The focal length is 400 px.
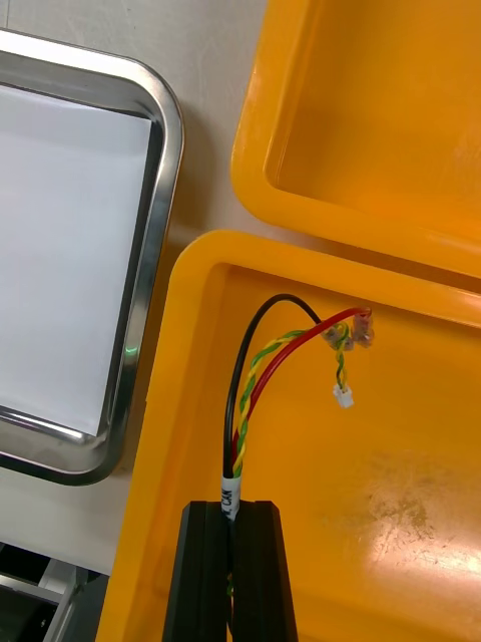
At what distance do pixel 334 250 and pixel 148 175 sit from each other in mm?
118

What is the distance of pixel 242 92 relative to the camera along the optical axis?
22.5 centimetres

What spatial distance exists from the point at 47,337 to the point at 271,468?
17.8 cm

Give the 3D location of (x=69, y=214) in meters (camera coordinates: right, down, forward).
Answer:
(-0.102, -0.067, 0.248)

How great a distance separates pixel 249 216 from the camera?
0.788ft

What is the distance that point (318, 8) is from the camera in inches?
8.27

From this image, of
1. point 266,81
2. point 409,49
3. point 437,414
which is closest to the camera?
point 266,81

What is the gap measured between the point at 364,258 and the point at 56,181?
19.0cm

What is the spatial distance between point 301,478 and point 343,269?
16.4 centimetres

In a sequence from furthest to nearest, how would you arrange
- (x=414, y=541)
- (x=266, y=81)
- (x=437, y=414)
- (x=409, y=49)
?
(x=414, y=541) > (x=437, y=414) > (x=409, y=49) > (x=266, y=81)

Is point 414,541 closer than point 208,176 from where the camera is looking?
No

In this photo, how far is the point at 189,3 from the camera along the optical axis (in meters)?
0.218

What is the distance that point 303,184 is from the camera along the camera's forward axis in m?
0.231

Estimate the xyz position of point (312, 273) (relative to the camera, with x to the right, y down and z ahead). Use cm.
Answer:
(3.6, -2.1, 17.8)

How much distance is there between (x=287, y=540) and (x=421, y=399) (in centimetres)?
13.9

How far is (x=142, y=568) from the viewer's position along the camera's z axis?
0.236 m

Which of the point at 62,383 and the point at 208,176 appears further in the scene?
the point at 62,383

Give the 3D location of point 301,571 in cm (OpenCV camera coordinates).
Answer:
(5.1, 18.5, 28.9)

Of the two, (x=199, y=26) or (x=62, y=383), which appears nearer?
(x=199, y=26)

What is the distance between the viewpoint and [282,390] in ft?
0.853

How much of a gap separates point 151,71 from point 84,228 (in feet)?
0.326

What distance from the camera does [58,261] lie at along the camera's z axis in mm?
256

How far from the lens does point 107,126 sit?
23.3cm
